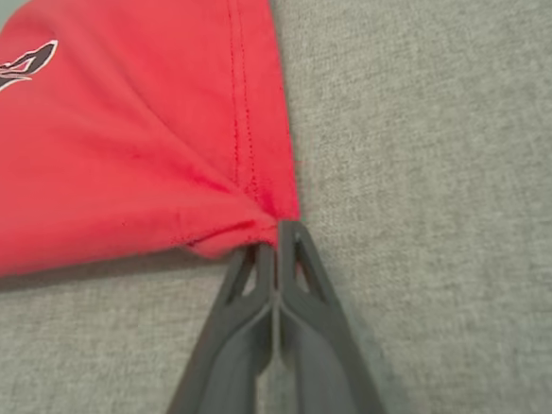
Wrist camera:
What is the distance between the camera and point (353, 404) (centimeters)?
6 cm
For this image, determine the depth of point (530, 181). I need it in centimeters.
10 cm
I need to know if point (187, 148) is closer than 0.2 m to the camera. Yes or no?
Yes
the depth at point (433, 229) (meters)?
0.10 m
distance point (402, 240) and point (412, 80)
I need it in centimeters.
5 cm
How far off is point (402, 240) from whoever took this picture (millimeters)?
99 mm
